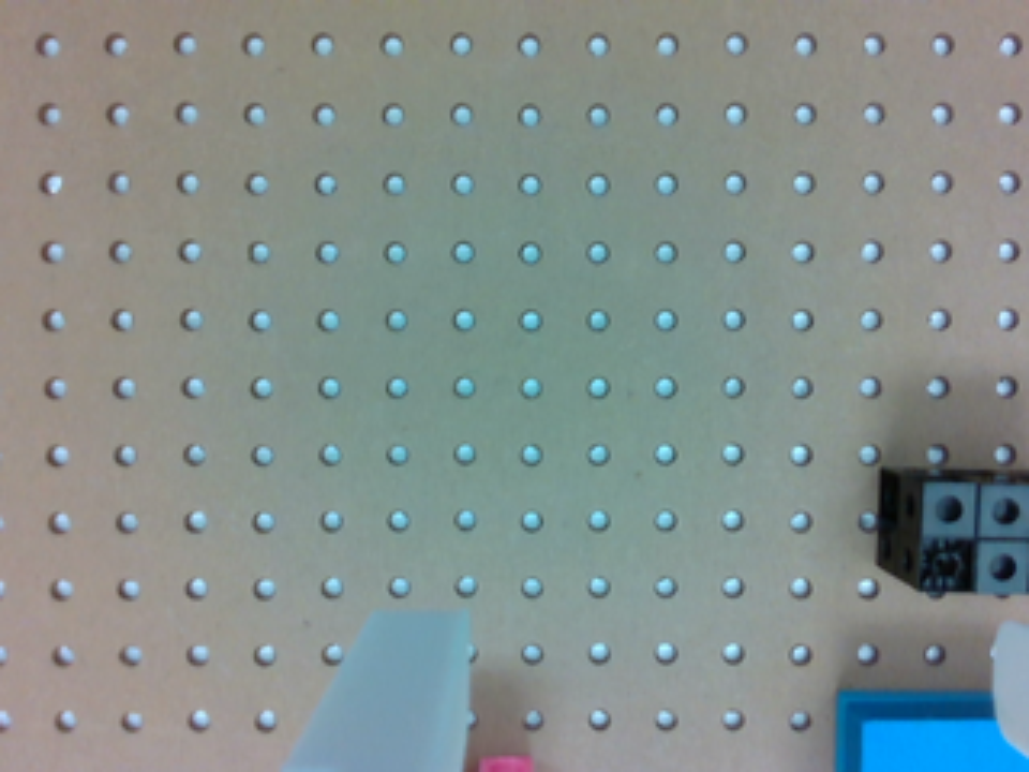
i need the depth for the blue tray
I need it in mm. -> 346
